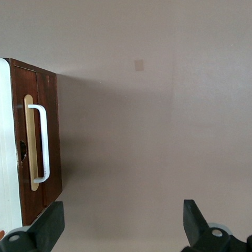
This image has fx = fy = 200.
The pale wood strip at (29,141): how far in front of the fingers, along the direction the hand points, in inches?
The remaining forward travel before the fingers are even with the pale wood strip at (29,141) is 10.2in.

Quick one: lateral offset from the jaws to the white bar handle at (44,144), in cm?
The left-right offset of the white bar handle at (44,144) with respect to the end effector is 18.6cm to the left.

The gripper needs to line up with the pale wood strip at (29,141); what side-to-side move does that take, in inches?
To line the gripper up with the pale wood strip at (29,141), it needs to move 8.2in to the left.

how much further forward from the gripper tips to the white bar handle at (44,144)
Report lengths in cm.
For the fingertips to be even with the white bar handle at (44,144), the arm must advance 27.2cm.

